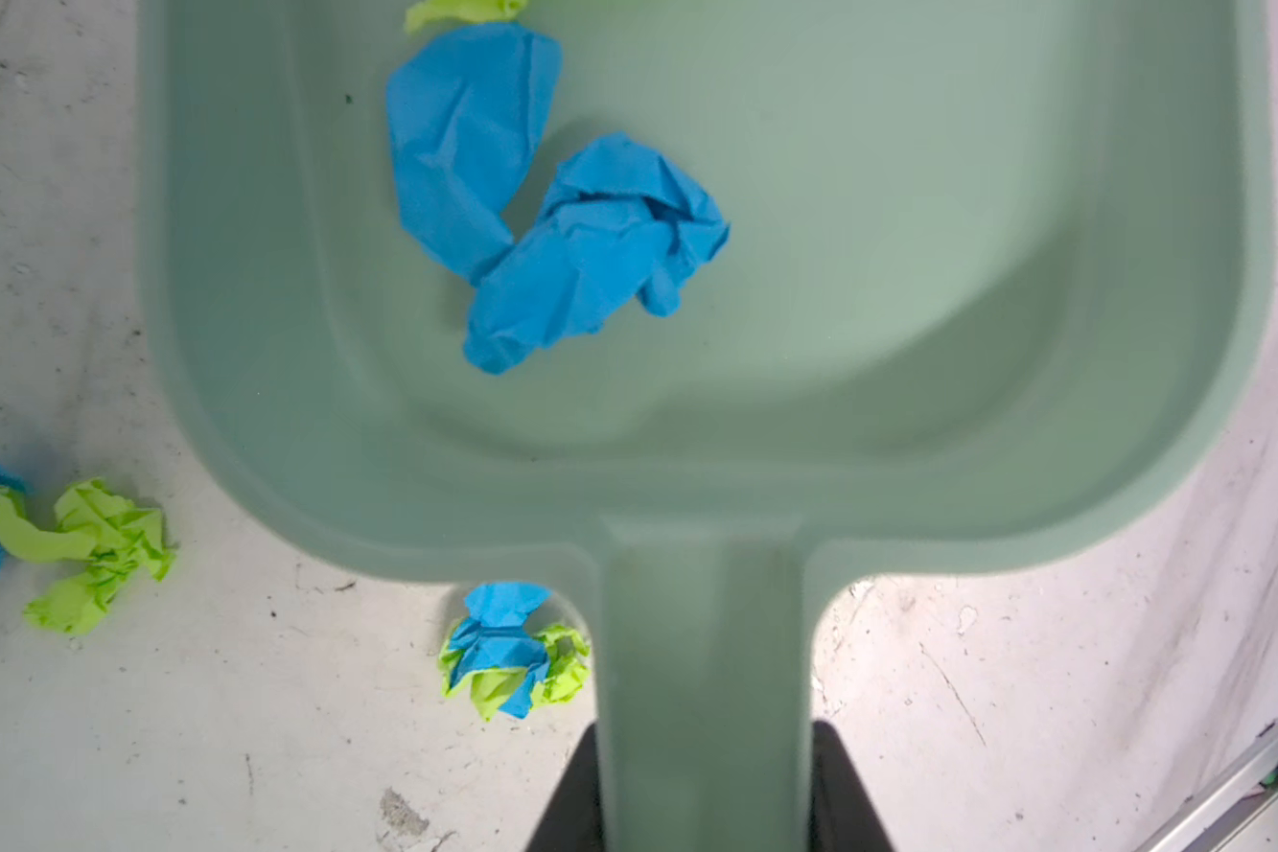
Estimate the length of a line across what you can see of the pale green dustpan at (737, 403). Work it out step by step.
Real size ≈ 12.5 cm
Opposite edges: (173, 403), (1229, 403)
Size in the image = 1229 - 173 = 1056 px
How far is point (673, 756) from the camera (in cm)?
7.4
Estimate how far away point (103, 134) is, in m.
0.201
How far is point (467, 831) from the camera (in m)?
0.222
